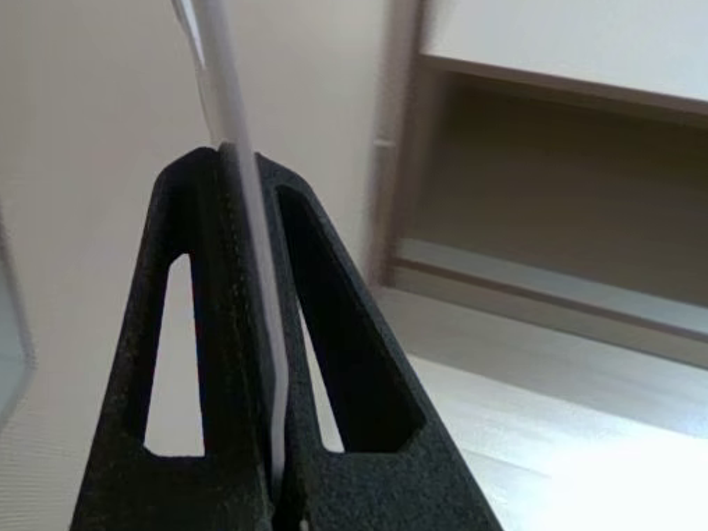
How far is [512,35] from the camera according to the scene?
1.231 metres

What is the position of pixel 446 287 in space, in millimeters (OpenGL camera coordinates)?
(131, -32, -1407)

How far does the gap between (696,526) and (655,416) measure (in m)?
0.155

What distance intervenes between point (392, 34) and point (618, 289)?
52.3cm

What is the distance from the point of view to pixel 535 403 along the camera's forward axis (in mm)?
1304

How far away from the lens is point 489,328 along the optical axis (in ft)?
4.533

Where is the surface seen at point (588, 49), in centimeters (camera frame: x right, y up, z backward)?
(29.1, 27.6, -122.3)

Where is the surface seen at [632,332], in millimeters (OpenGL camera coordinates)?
(378, -91, -1381)

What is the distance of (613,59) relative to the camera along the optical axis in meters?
1.212

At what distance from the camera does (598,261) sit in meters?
1.447

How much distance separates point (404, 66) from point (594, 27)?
26.3 centimetres

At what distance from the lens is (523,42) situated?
1.223m

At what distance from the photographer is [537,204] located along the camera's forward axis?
4.976 ft

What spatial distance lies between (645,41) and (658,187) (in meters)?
0.384

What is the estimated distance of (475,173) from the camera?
1546mm

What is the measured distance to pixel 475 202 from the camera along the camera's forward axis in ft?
4.920
